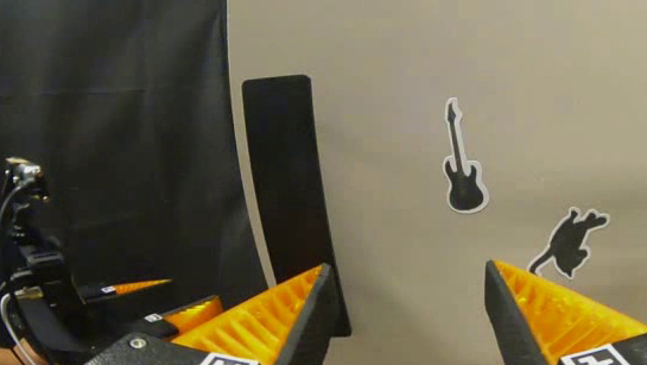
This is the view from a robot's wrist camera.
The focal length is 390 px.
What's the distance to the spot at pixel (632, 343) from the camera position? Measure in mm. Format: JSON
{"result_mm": 63}
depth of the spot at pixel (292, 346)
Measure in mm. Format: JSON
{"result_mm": 105}
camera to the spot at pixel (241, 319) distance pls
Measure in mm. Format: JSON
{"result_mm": 118}
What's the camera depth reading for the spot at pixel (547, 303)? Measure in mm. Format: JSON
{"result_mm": 104}
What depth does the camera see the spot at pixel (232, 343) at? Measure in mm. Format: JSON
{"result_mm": 104}
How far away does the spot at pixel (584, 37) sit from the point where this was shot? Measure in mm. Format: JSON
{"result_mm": 136}
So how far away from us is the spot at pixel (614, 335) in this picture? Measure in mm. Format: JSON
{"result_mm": 76}
